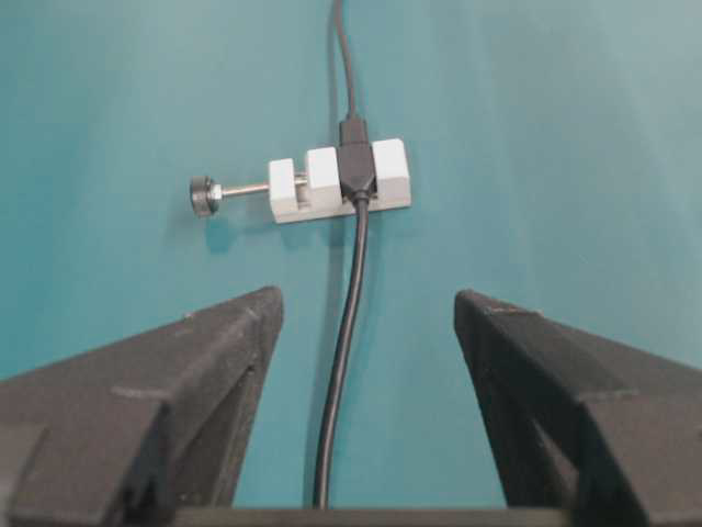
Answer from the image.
> From the camera, how far is the point at (389, 345) in m? A rough figure will do. Just the number.
0.30
> Let me know the depth of the point at (400, 223). Give it in m. A rough figure will do. Just the number.
0.34
> What distance is there between the point at (385, 336) and the point at (400, 223) in m? A rough figure will do. Just the number.
0.06
> How distant is the point at (575, 115) from the point at (412, 500) in m? A rough figure will do. Just the number.
0.22
> Camera distance of the point at (265, 197) in m? A rough figure will do. Just the number.
0.36
> Please tell me the depth of the point at (407, 110) as seen from the camera. Give it in m. A rough figure will do. Just the number.
0.38
> The point at (385, 336) or the point at (575, 115), farther from camera?
point at (575, 115)
